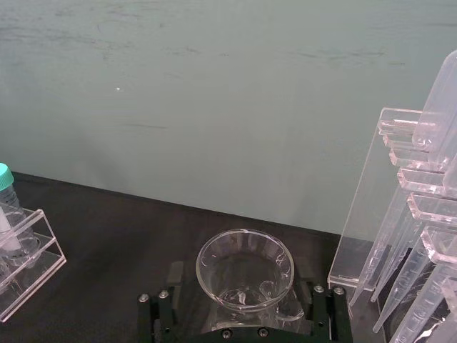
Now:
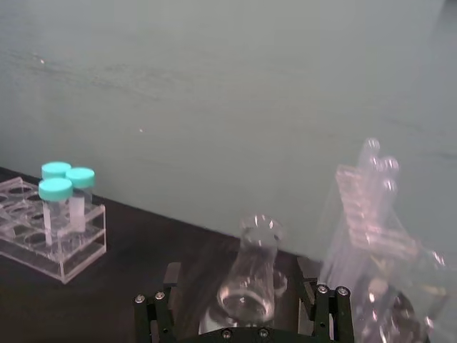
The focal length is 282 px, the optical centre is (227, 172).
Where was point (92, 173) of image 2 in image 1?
[6, 168]
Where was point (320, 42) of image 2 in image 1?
out of view
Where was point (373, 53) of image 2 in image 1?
out of view
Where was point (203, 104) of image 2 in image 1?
[184, 42]
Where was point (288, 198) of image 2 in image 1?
[306, 148]
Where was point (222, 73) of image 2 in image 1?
out of view
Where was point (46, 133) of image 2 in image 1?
[18, 107]
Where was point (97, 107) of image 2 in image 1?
[63, 67]
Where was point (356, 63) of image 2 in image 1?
out of view
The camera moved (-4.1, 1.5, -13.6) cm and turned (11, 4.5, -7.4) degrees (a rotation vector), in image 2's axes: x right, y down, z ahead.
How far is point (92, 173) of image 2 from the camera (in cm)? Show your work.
Same point in image 1: (6, 168)
Lens distortion: small
Without the rotation = (6, 168) rotated by (-11, -4.5, 7.4) degrees = (-35, 192)
Disparity in x = -35 - 92 = -127 px
Pixels from centre = -35 - 227 = -262 px
Depth = (focal length * move right - pixels from centre * move ahead) / disparity = (282 * (-4.1) - (-262) * (-13.6)) / (-127) = (-1156.2 - 3563.2) / (-127) = -4719.4 / (-127) = 37.2 cm
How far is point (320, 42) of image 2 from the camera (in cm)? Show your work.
Same point in image 1: out of view, so can't triangulate
Depth: about 59.9 cm
